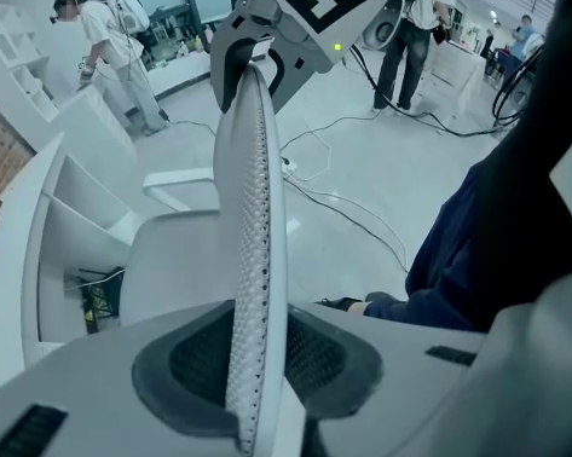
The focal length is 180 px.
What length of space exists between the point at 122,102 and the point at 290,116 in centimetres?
201.4

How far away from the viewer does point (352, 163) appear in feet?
3.881

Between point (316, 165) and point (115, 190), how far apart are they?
1597 mm

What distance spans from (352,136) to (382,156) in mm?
279

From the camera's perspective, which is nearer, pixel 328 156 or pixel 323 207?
pixel 323 207

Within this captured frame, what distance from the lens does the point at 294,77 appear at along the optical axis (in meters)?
0.148

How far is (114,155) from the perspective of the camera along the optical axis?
97.9 cm

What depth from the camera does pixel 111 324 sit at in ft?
2.252

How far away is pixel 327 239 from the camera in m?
0.964

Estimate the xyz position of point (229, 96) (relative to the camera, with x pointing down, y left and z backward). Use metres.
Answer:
(-0.150, 0.059, -0.168)

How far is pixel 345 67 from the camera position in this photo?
1898mm

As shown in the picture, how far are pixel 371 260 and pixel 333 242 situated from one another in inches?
8.65

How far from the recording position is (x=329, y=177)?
3.712 feet

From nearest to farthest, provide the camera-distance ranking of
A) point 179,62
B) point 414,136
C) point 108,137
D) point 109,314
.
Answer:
point 109,314, point 108,137, point 414,136, point 179,62

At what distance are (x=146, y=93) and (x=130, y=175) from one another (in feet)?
2.497

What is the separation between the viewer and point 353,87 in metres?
1.640

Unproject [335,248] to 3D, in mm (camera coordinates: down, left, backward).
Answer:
(103, -254, -945)

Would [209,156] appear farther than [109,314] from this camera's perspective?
Yes

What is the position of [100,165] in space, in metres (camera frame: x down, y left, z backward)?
(-0.484, 1.434, -0.929)

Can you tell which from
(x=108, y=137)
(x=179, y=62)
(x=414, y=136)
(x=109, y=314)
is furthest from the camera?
(x=179, y=62)

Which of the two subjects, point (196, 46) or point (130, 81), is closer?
point (130, 81)

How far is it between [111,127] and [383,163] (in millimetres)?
2072

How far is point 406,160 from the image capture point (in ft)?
3.989
